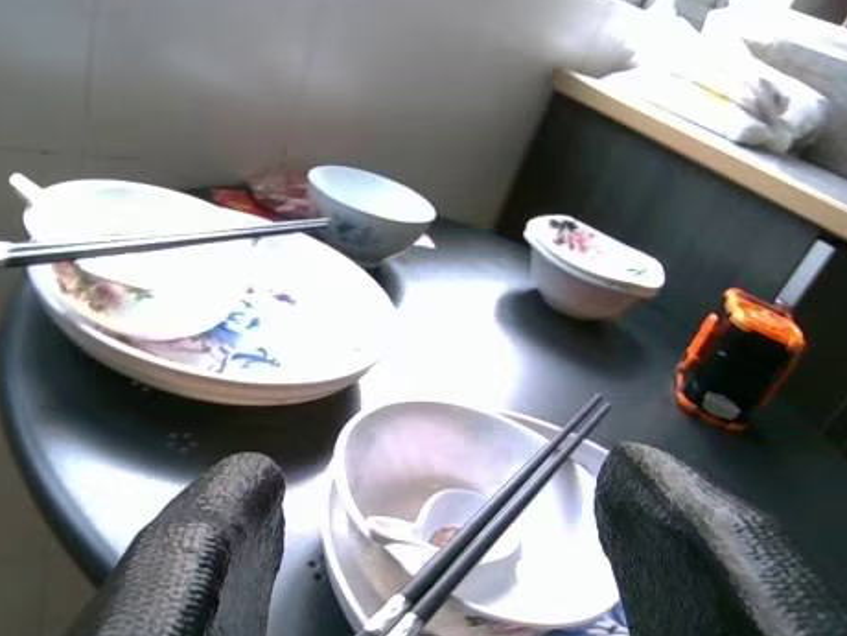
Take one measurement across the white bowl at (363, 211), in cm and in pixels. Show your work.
True size ≈ 9.7 cm
Opposite edges: (307, 174), (412, 243)
Size in the image = √((412 - 307)² + (243 - 174)²) = 126 px
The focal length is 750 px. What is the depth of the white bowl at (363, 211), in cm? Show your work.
Distance = focal length · true size / size in the image = 750 · 9.7 / 126 = 57.7 cm
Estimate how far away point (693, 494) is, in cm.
8.0
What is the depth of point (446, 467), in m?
0.363
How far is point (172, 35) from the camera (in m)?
0.564
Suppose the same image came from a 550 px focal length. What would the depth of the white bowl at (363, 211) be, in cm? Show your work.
Distance = focal length · true size / size in the image = 550 · 9.7 / 126 = 42.3 cm
